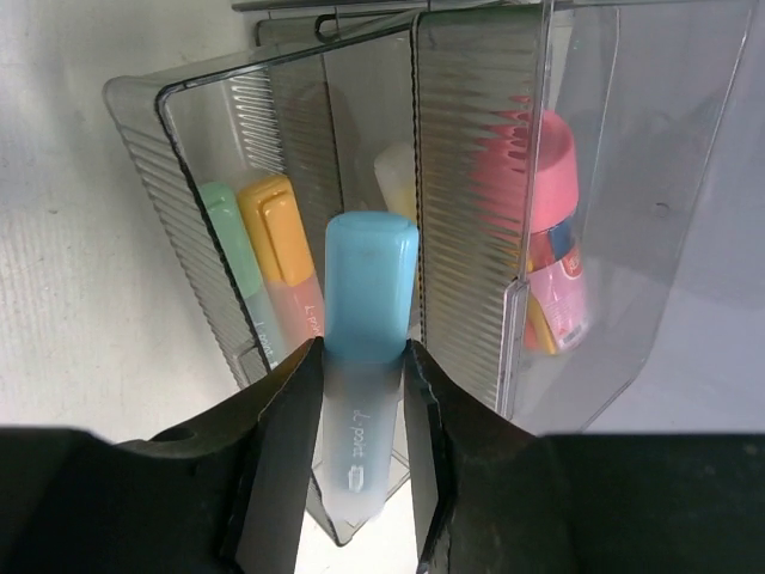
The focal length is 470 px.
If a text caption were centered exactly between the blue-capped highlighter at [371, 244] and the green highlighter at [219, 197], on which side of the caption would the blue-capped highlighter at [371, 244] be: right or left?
right
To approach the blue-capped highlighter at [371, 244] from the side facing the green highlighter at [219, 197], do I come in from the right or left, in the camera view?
left
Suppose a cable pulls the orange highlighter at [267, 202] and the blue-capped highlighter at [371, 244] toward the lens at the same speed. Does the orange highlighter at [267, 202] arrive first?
no
